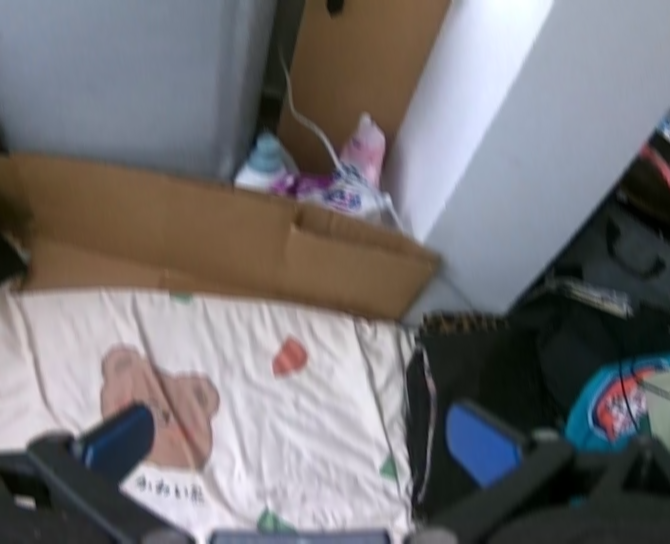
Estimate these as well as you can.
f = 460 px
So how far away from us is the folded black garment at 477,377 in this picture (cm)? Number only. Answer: 67.9
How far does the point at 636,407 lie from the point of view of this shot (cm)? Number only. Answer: 56.0
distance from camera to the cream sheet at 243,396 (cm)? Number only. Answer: 64.9
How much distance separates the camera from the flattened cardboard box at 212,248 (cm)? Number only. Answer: 70.4
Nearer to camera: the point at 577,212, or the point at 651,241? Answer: point at 577,212
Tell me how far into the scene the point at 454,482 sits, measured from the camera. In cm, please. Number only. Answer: 61.0
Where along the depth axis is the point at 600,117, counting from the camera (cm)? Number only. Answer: 50.7
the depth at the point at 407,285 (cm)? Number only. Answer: 72.9
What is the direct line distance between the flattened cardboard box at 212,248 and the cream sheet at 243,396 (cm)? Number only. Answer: 23.6
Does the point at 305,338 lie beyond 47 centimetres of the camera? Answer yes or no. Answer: Yes.
